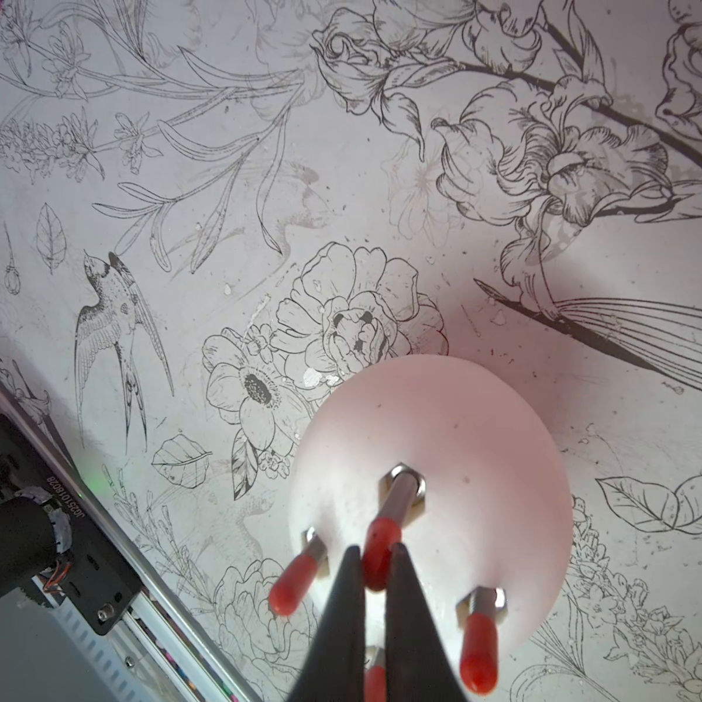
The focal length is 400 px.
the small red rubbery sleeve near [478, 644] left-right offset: right by 2.8 cm
